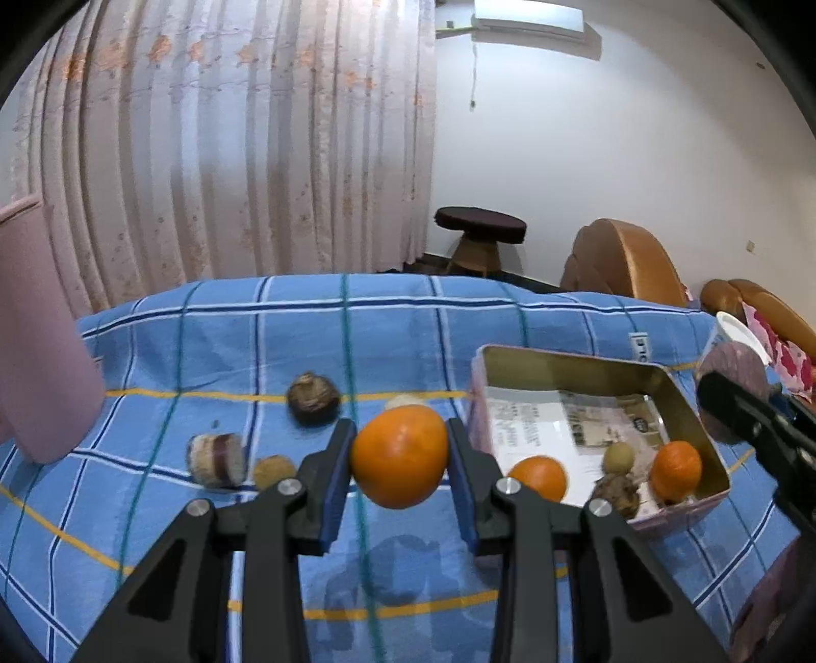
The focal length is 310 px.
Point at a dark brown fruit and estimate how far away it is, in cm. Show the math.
Position in the image: (312, 398)
Edges: (298, 377), (328, 423)
Size in pixels = √((328 − 298)² + (423 − 377)²) = 55 px
Actual size ≈ 4.0 cm
Depth = focal length × actual size / size in pixels = 310 × 4.0 / 55 = 22.5 cm
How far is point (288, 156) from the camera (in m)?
0.979
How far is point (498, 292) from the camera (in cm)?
28.2
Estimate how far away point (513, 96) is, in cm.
160.6
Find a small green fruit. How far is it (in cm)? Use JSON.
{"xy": [619, 456], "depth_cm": 17.3}
